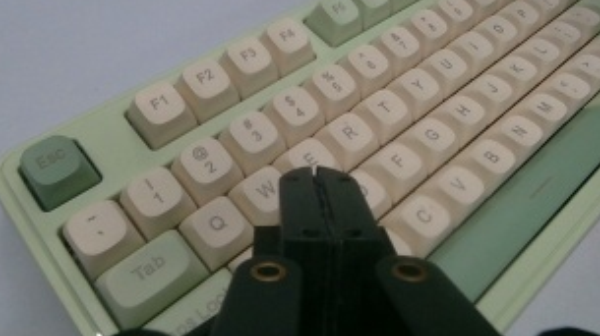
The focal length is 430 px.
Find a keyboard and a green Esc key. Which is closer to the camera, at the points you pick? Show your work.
Keyboard: pixel (473, 79), depth ≈ 17.7 cm
Green Esc key: pixel (60, 173), depth ≈ 12.7 cm
Compare the depths: 12.7 < 17.7
Closer: green Esc key
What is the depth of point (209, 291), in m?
0.119
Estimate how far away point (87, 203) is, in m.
0.131
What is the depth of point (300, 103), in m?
0.151
